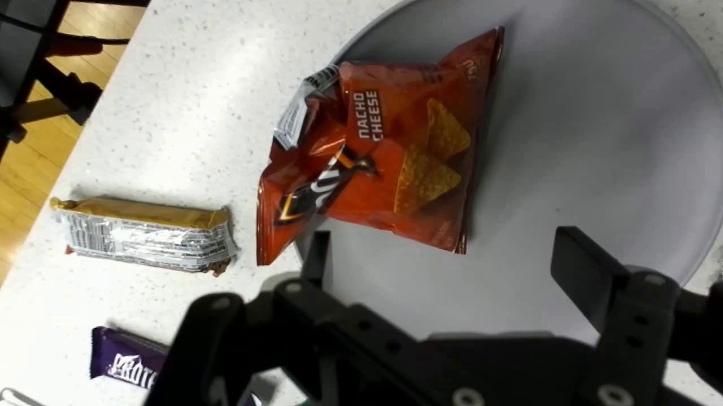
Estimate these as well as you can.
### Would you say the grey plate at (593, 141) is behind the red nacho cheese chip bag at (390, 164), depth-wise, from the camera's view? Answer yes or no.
yes

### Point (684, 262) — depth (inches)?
I'd say 10.3 inches.

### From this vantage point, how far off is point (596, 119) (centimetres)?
It's about 24.4 centimetres away.

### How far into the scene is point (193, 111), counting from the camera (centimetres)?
26.7 centimetres, roughly.

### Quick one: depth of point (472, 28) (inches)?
Roughly 9.0 inches from the viewpoint.

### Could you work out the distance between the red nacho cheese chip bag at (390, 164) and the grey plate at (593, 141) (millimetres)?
roughly 136 millimetres

